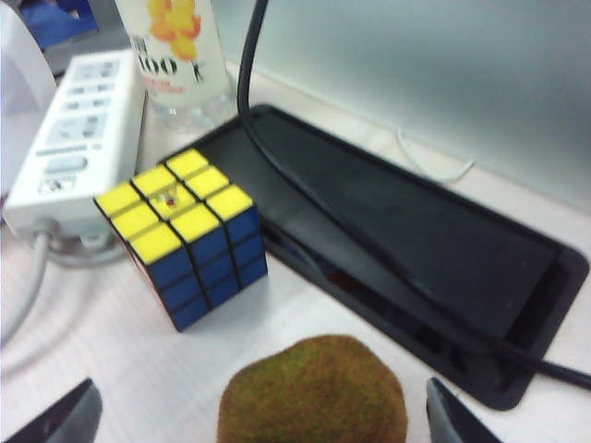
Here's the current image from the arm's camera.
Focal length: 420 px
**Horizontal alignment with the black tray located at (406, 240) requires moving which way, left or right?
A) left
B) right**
B)

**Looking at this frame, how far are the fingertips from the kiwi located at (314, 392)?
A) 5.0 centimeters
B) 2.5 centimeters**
A)

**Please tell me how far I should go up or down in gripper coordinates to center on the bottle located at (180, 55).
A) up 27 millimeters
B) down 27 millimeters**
A)

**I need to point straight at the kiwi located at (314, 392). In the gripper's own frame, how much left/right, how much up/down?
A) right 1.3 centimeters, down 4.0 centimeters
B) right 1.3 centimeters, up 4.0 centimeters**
A)

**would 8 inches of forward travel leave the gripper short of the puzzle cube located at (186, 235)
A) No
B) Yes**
A)

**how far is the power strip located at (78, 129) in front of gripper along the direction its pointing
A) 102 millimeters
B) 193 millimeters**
B)

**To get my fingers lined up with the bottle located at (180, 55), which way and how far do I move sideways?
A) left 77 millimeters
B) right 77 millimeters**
A)

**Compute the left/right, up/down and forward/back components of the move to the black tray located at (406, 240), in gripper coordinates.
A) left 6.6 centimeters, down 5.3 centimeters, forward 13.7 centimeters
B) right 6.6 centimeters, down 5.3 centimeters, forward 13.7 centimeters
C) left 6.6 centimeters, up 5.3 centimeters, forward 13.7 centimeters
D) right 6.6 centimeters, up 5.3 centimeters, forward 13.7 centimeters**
B)

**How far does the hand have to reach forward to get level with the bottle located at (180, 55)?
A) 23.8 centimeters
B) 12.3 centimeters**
A)

